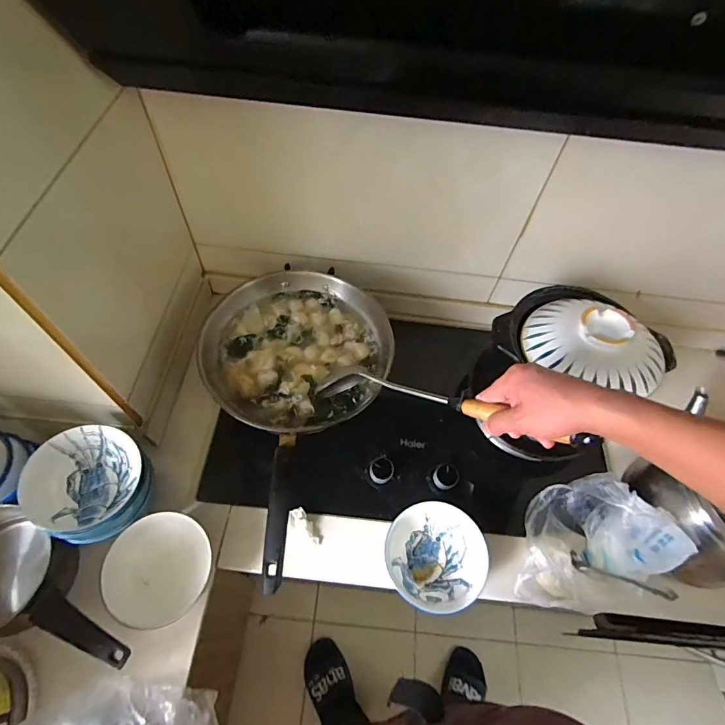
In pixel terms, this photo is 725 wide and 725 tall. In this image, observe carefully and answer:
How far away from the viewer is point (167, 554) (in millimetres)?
629

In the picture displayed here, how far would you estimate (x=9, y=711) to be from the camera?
535mm

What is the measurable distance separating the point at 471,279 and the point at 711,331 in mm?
531

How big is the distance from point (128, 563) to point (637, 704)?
164.3cm

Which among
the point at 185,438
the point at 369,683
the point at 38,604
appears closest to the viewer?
the point at 38,604

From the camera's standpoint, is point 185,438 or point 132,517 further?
point 185,438

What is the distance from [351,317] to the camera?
79.2 cm

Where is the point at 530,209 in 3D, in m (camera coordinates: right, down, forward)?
(0.282, -0.257, 0.717)

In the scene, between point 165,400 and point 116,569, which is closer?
point 116,569

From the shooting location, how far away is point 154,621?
1.968ft

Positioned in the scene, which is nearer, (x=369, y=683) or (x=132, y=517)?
(x=132, y=517)

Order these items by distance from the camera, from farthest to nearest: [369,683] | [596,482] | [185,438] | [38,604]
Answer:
[369,683] → [185,438] → [596,482] → [38,604]

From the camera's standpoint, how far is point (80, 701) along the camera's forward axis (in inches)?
21.06

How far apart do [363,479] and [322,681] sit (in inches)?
33.55

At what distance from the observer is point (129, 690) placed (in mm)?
551

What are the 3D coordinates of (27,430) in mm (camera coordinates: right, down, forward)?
(-581, 118, 736)

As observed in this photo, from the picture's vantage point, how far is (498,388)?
0.467 meters

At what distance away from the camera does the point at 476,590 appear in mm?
619

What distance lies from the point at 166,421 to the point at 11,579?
1.026 feet

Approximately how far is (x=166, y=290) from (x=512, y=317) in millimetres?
589

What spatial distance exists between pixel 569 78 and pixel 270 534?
0.631 meters

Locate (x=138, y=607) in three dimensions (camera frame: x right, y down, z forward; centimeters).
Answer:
(-31.5, 34.5, 59.6)

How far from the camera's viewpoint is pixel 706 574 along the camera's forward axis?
0.650 meters
